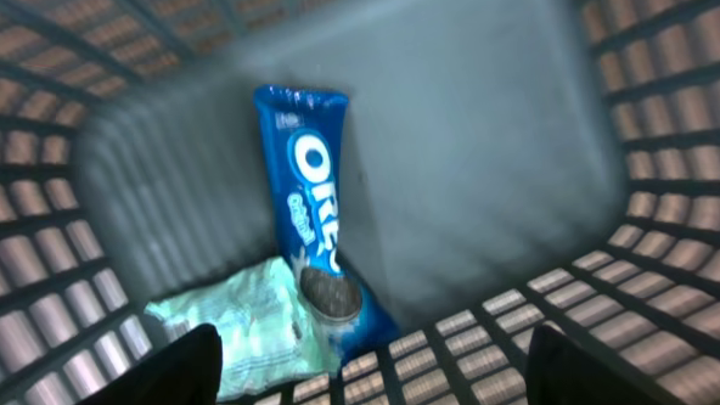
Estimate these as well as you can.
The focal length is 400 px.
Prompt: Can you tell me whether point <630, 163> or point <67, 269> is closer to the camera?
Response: point <67, 269>

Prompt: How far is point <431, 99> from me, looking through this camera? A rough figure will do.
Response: 28 cm

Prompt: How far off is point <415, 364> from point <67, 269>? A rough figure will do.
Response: 22 cm

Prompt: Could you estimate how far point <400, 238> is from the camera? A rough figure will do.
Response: 28 cm

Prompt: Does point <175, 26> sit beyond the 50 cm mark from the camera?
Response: nope

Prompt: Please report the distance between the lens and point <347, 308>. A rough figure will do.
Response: 25 cm

